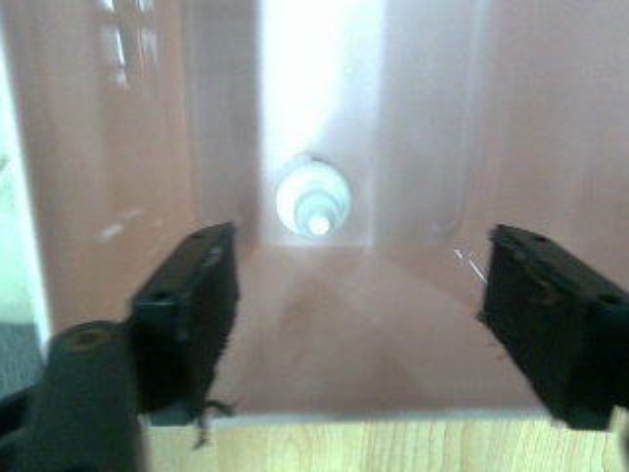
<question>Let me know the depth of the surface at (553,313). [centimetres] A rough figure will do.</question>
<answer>8</answer>
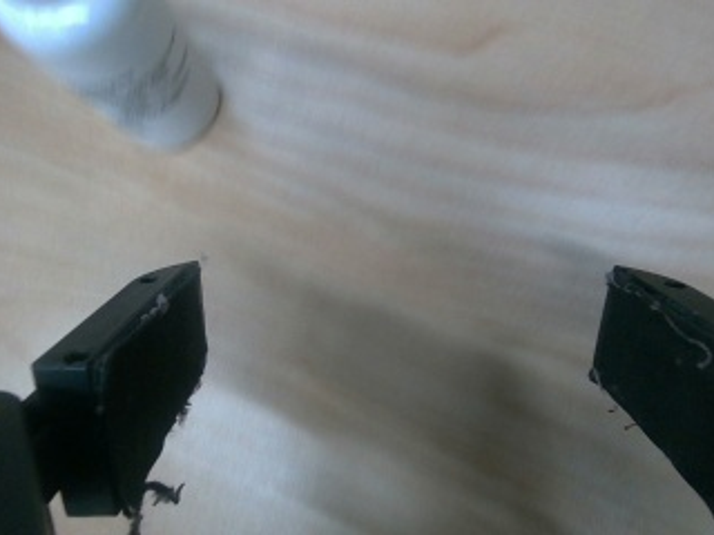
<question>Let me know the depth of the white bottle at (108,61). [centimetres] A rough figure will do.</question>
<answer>9</answer>
